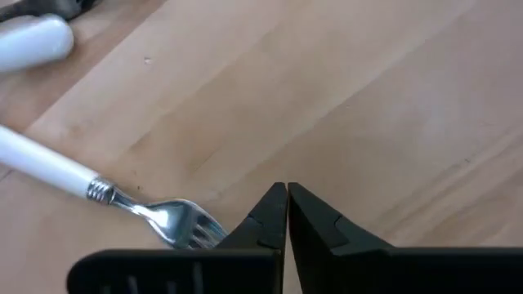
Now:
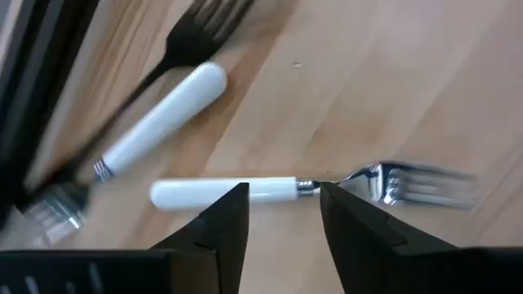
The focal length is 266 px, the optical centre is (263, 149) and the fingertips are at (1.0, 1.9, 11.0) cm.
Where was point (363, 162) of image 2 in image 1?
[176, 194]
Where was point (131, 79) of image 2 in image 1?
out of view
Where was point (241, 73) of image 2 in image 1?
[94, 46]
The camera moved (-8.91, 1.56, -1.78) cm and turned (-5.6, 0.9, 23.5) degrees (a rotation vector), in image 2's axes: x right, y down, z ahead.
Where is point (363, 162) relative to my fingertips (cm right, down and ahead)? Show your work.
In image 1: (176, 194)
Lens distortion: small
With the camera's turn undone = (176, 194) rotated by (5.6, -0.9, -23.5) degrees = (193, 200)
Parallax in x = 193 - 363 = -170 px
Pixels from centre = 193 - 263 = -70 px
Depth = (focal length × move right - pixels from centre × move ahead) / parallax = (266 × (-8.91) - (-70) × (-1.78)) / (-170) = (-2370.06 - 124.6) / (-170) = -2494.66 / (-170) = 14.7 cm
Right of the camera = (x - centre x) × depth / focal length = (363 - 263) × 14.7 / 266 = 5.5 cm
Down from the camera = (y - centre y) × depth / focal length = (162 - 149) × 14.7 / 266 = 0.7 cm
From the fingertips = (right, down, depth) - fingertips = (5.5, 0.7, 14.7) - (1.0, 1.9, 11.0) = (4.5, -1.2, 3.7) cm
Is that point where the fingertips would close? no
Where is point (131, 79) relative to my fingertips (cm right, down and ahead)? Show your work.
In image 1: out of view, so can't triangulate
Depth ≈ 14.7 cm
Right of the camera = (x - centre x) × depth / focal length = (131 - 263) × 14.7 / 266 = -7.3 cm
Down from the camera = (y - centre y) × depth / focal length = (79 - 149) × 14.7 / 266 = -3.9 cm
From the fingertips = (right, down, depth) - fingertips = (-7.3, -3.9, 14.7) - (1.0, 1.9, 11.0) = (-8.3, -5.8, 3.7) cm
Is that point where the fingertips would close? no
